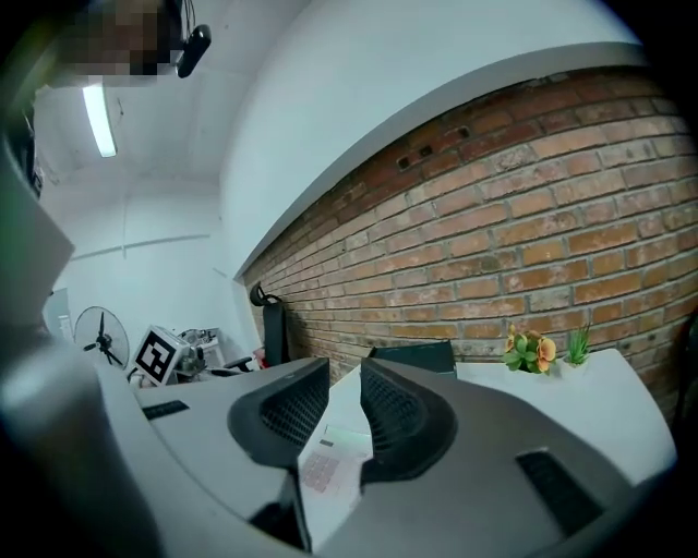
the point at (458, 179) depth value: 0.36 m
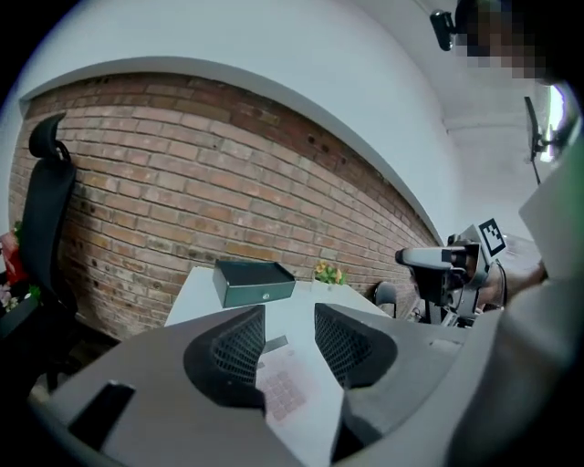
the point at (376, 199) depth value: 0.76 m
